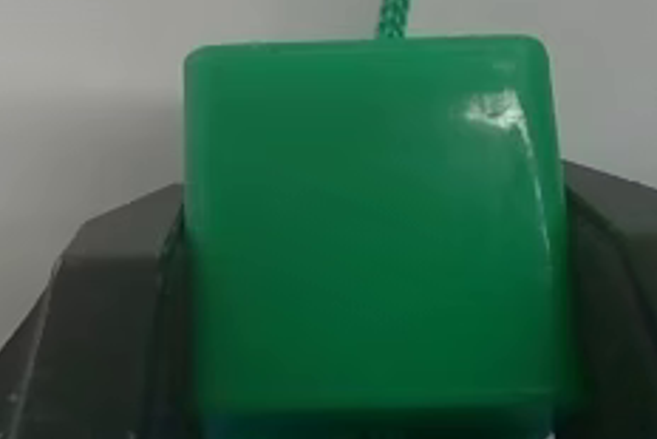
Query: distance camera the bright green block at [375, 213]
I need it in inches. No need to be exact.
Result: 3 inches
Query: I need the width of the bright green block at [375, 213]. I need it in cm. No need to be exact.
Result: 3 centimetres
